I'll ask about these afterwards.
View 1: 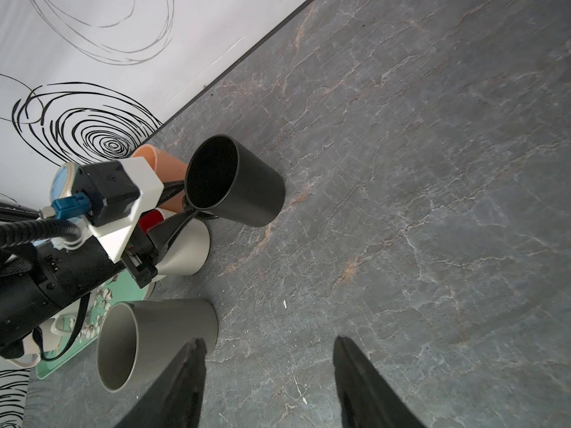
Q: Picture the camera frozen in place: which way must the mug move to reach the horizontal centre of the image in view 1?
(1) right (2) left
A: 1
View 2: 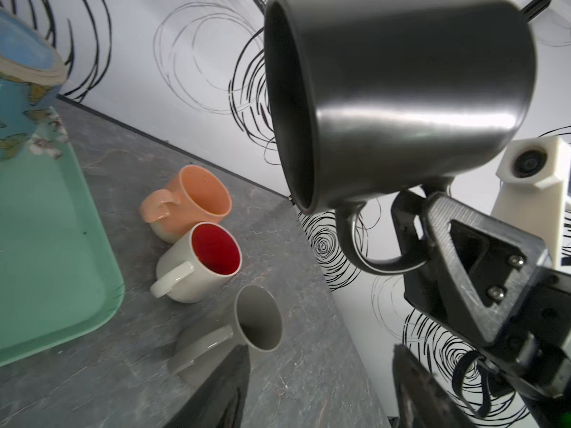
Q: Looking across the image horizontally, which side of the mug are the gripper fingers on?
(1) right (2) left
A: 1
